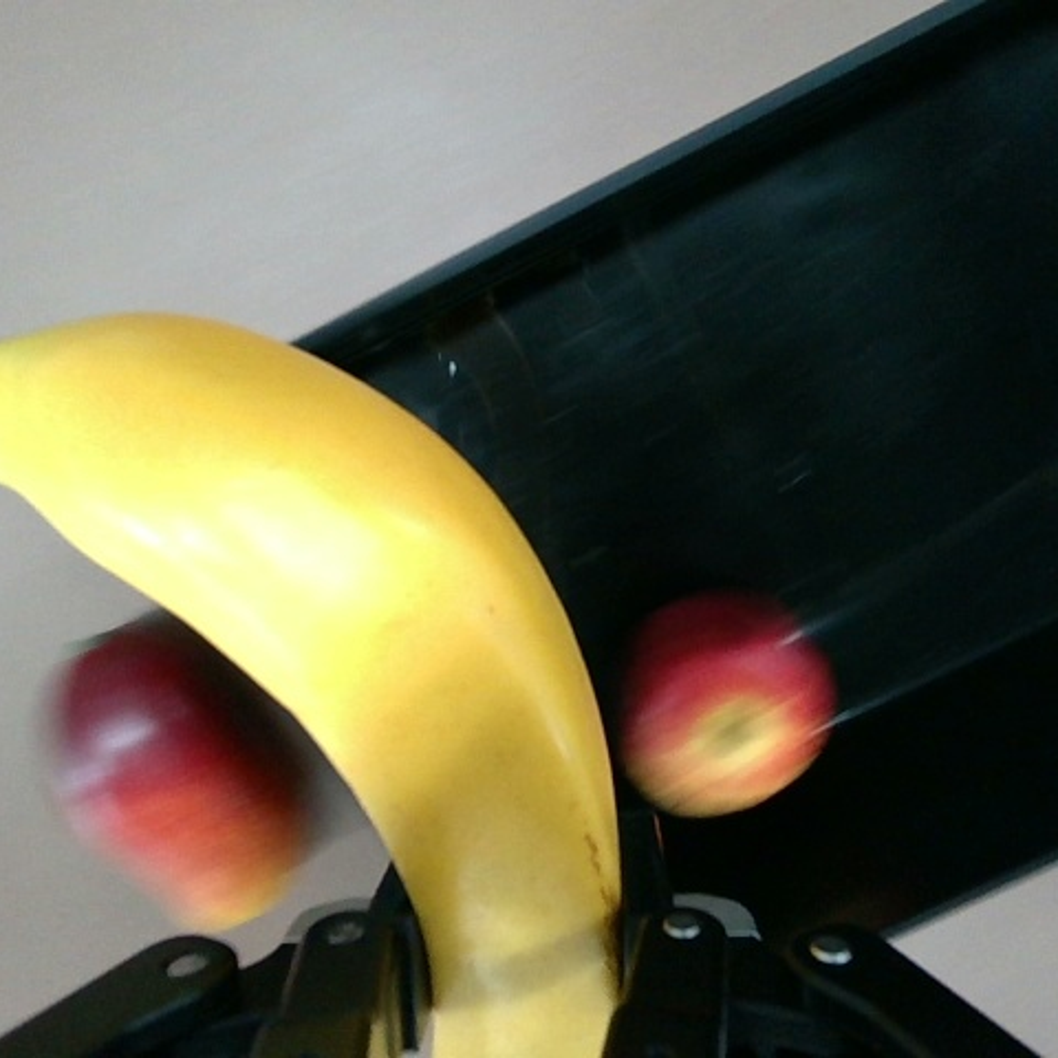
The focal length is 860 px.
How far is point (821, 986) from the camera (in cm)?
10.2
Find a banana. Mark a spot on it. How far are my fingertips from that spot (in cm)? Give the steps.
Where the fingertips would meet: pixel (535, 861), depth: about 16.4 cm
Banana: pixel (375, 638), depth: about 10.5 cm
Ahead = object depth - fingertip depth = 10.5 - 16.4 = -5.9 cm
Right of the fingertips: about -1.6 cm
Down from the fingertips: about -5.0 cm
Distance = sqrt(ahead^2 + right^2 + down^2) = sqrt((-5.9)^2 + (-1.6)^2 + (-5.0)^2) = 7.9 cm
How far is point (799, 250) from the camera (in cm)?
29.6
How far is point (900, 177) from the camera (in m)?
0.291
